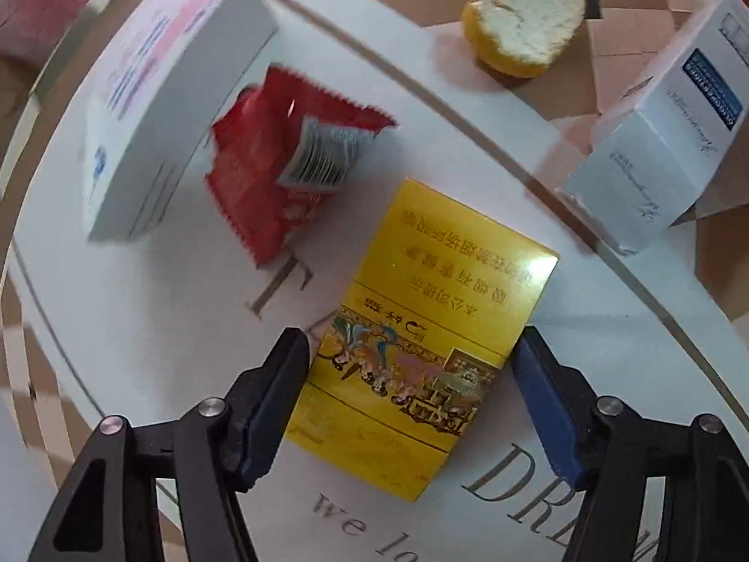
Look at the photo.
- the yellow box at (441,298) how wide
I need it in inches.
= 2.0
